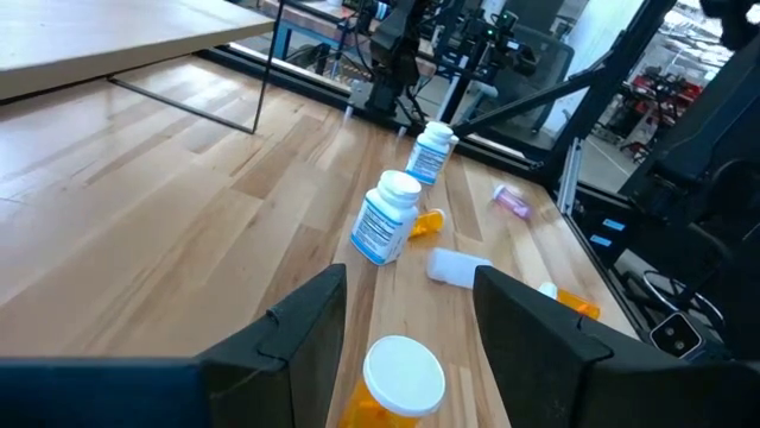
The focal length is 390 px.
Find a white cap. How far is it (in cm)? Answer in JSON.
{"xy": [405, 379], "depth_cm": 20.1}
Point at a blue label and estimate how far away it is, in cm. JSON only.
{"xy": [610, 224], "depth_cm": 80.3}
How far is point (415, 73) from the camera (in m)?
0.706
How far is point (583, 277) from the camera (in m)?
0.514
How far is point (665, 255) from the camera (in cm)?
260.2
